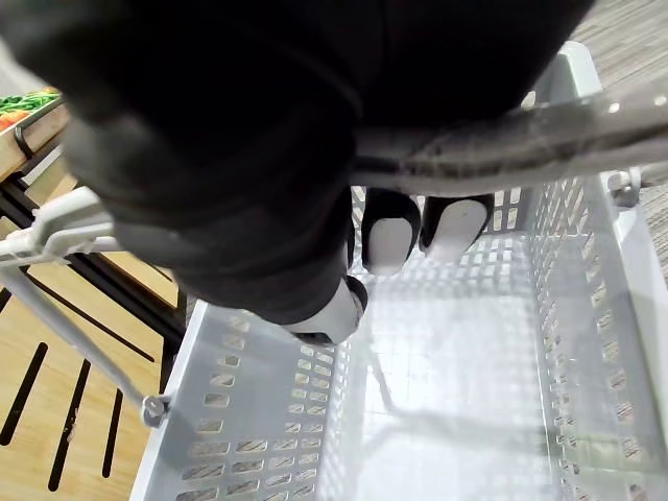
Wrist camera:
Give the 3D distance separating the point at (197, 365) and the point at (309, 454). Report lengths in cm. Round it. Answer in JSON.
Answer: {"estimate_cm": 16}
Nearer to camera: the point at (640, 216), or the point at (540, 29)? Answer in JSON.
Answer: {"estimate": "point at (540, 29)"}
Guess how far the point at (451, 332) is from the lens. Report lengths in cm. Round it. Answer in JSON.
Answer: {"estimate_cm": 33}
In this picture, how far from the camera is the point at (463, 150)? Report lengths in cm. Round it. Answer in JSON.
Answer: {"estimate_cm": 6}
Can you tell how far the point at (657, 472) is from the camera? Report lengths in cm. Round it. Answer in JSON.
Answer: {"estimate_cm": 11}
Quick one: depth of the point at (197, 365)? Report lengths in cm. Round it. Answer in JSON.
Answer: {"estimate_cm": 23}
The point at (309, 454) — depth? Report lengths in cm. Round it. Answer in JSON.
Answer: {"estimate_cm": 31}
